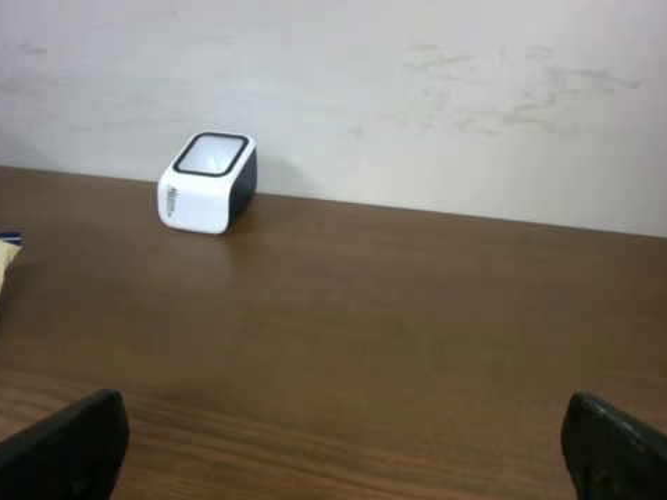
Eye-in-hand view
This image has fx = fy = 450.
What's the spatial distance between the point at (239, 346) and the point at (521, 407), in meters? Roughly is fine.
Approximately 0.22 m.
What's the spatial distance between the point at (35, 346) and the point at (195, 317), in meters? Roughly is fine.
Approximately 0.12 m.
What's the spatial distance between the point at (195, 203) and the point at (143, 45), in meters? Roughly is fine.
Approximately 0.24 m.
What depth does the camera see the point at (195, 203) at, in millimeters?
Close to 524 mm.
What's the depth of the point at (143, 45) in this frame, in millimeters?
It's roughly 592 mm from the lens.
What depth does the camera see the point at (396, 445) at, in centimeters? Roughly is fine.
The depth is 29 cm.
